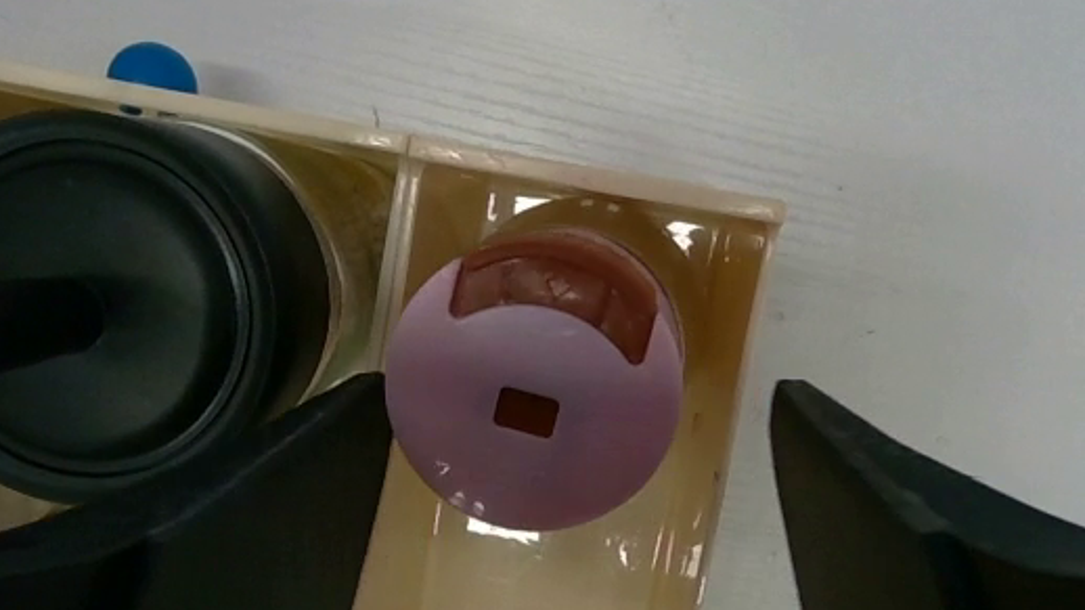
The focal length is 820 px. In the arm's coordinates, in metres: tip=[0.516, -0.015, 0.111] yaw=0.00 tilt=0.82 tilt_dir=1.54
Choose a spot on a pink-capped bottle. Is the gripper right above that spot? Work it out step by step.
Pink-capped bottle: at (539, 393)
Where the gripper would land: (580, 394)
Error right in the picture ≈ -0.006 m
Error up in the picture ≈ 0.005 m
Picture right, in the arm's axes = (cos(yaw), sin(yaw)) = (cos(0.00), sin(0.00)) = (1.000, 0.000)
Picture up, in the arm's axes = (-sin(yaw), cos(yaw)) = (0.000, 1.000)
Move = error right × picture right + error up × picture up = -0.006 × (1.000, 0.000) + 0.005 × (0.000, 1.000) = (-0.006, 0.005) m
Target = tip + move = (0.516, -0.015) + (-0.006, 0.005) = (0.510, -0.010) m
Length of the move = √((-0.006)² + 0.005²) = 0.008 m
Lined up (within 0.02 m)? 0.008 < 0.02, so yes
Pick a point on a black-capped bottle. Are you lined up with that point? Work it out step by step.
Black-capped bottle: at (107, 298)
Where the gripper would land: (580, 394)
Error right in the picture ≈ -0.070 m
Error up in the picture ≈ 0.019 m
Picture right, in the arm's axes = (cos(yaw), sin(yaw)) = (cos(0.00), sin(0.00)) = (1.000, 0.000)
Picture up, in the arm's axes = (-sin(yaw), cos(yaw)) = (0.000, 1.000)
Move = error right × picture right + error up × picture up = -0.070 × (1.000, 0.000) + 0.019 × (0.000, 1.000) = (-0.070, 0.019) m
Target = tip + move = (0.516, -0.015) + (-0.070, 0.019) = (0.446, 0.004) m
Length of the move = √((-0.070)² + 0.019²) = 0.073 m
Lined up (within 0.02 m)? 0.073 ≥ 0.02, so no
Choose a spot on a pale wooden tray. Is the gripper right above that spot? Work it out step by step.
Pale wooden tray: at (732, 346)
Where the gripper would land: (580, 394)
Error right in the picture ≈ 0.032 m
Error up in the picture ≈ 0.007 m
Picture right, in the arm's axes = (cos(yaw), sin(yaw)) = (cos(0.00), sin(0.00)) = (1.000, 0.000)
Picture up, in the arm's axes = (-sin(yaw), cos(yaw)) = (0.000, 1.000)
Move = error right × picture right + error up × picture up = 0.032 × (1.000, 0.000) + 0.007 × (0.000, 1.000) = (0.032, 0.007) m
Target = tip + move = (0.516, -0.015) + (0.032, 0.007) = (0.548, -0.008) m
Length of the move = √(0.032² + 0.007²) = 0.033 m
Lined up (within 0.02 m)? 0.033 ≥ 0.02, so no
